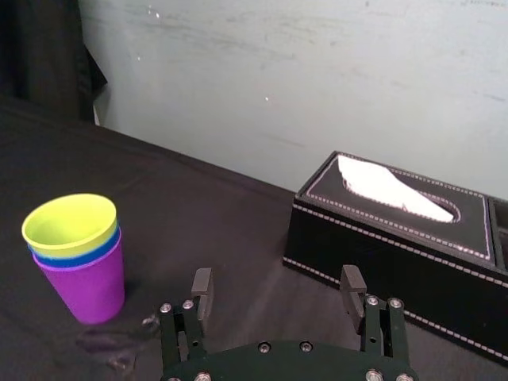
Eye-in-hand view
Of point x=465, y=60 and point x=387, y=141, point x=387, y=141 is lower.
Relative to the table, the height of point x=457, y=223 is 3.8 in.
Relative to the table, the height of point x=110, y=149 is 0.0 in.
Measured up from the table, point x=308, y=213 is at 3.2 in.
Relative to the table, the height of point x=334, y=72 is 5.1 in.
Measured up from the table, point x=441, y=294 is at 2.0 in.
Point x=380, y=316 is 5.8 in above the table.
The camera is 10.3 in above the table.
